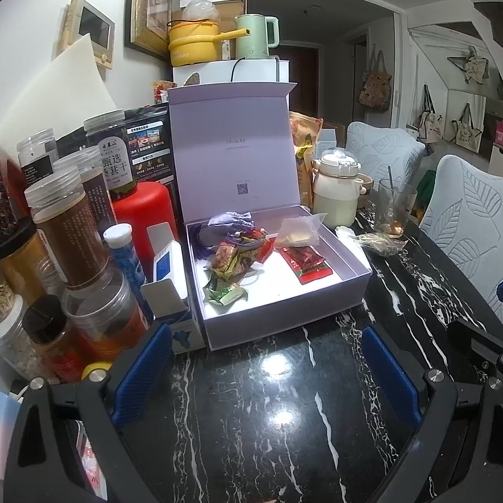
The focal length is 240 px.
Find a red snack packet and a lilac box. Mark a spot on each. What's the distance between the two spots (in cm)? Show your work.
Red snack packet: at (306, 263), depth: about 38.0 cm
Lilac box: at (233, 153), depth: about 40.7 cm
Offset in the image plane: about 22.7 cm
Depth offset = 40.7 - 38.0 = 2.7 cm
Total distance = sqrt(offset in the image plane^2 + depth offset^2) = sqrt(22.7^2 + 2.7^2) = 22.9 cm
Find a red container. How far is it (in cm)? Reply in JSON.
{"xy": [149, 207], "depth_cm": 28.5}
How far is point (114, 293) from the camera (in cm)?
20.6
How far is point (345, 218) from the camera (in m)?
0.474
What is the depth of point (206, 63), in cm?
78.8
